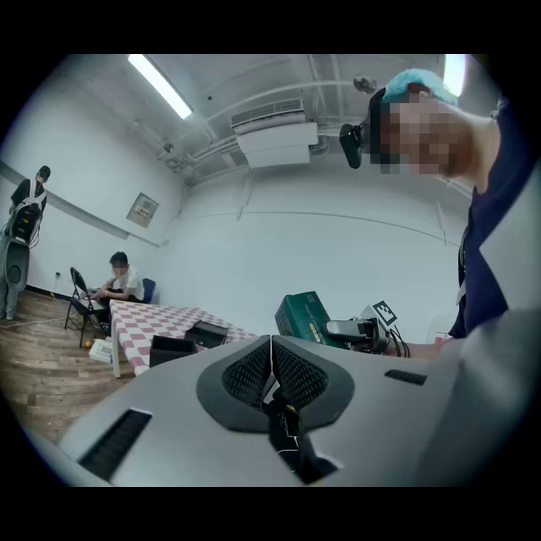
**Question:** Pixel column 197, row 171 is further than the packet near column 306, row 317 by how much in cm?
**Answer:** about 188.2 centimetres

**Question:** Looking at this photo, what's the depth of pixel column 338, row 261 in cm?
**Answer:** about 110.4 centimetres

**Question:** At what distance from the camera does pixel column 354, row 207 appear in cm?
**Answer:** about 116.2 centimetres

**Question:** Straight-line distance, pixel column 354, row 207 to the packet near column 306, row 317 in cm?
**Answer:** about 151.7 centimetres

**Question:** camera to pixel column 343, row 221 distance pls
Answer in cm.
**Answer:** about 117.0 centimetres

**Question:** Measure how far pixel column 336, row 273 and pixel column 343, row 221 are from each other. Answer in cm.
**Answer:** about 56.3 centimetres

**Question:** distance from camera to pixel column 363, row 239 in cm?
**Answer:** about 106.5 centimetres

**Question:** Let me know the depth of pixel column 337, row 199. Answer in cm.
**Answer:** about 124.6 centimetres

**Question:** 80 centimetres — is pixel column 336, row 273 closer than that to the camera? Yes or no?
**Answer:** no

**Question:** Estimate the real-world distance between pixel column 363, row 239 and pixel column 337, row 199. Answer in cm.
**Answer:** about 55.6 centimetres

